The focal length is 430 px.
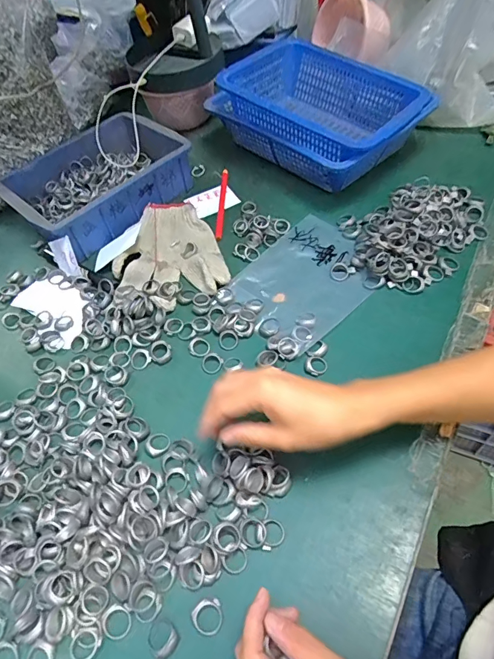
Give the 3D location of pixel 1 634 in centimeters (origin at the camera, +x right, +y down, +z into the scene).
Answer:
(-19.2, 23.8, 33.7)

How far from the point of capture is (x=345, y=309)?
491 millimetres

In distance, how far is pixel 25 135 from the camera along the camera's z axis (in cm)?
64.6

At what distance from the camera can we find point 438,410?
0.347 metres

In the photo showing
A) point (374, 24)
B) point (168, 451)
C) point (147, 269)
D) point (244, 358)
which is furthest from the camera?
point (374, 24)

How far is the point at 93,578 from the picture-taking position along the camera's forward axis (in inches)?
13.61

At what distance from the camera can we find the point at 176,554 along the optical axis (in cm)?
35.4

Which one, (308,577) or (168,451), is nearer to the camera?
(308,577)

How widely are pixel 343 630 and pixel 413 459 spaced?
149mm

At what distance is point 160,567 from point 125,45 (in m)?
0.985

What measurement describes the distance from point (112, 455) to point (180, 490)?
0.253 ft

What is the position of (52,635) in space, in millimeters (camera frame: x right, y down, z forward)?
(-148, 234, 330)

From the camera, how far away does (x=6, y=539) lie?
1.214 feet

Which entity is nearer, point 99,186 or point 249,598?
point 249,598

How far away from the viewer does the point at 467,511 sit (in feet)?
3.362

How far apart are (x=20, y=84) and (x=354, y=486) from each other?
0.671 m

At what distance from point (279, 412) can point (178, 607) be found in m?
0.172

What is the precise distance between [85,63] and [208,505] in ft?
2.954

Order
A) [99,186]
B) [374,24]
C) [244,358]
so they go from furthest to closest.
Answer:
[374,24] > [99,186] > [244,358]

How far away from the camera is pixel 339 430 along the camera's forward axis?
1.062 ft

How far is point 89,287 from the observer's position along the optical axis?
0.564 m

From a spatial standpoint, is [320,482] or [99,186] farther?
[99,186]

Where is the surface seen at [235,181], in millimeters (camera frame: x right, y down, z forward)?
(-19, -235, 685)
